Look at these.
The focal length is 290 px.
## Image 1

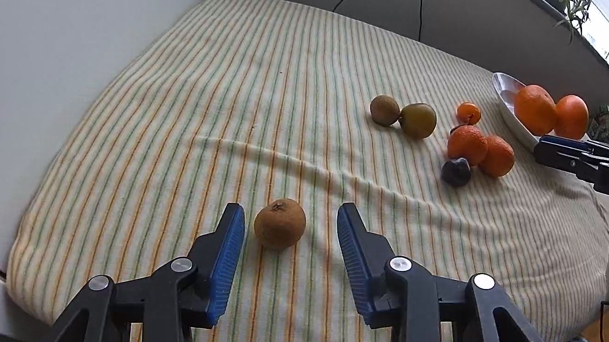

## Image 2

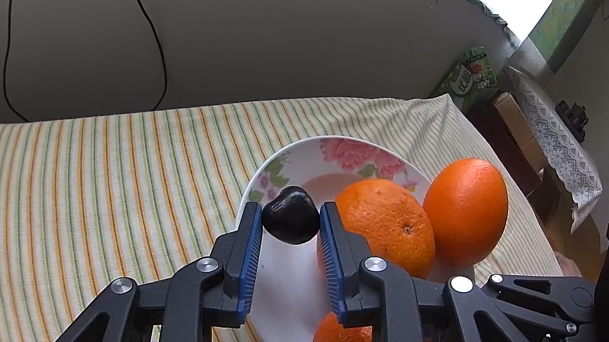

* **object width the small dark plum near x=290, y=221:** 2.3 centimetres
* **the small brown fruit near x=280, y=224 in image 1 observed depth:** 13.5 centimetres
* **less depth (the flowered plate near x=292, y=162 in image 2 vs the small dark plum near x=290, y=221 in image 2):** The small dark plum
